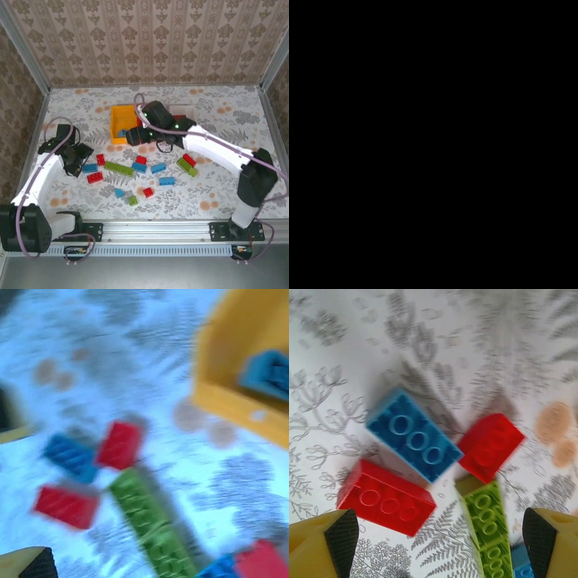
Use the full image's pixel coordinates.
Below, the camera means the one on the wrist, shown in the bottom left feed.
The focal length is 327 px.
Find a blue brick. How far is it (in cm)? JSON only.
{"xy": [277, 375], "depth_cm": 27.5}
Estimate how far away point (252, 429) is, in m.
0.269
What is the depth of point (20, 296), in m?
0.490
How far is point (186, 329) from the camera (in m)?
0.359
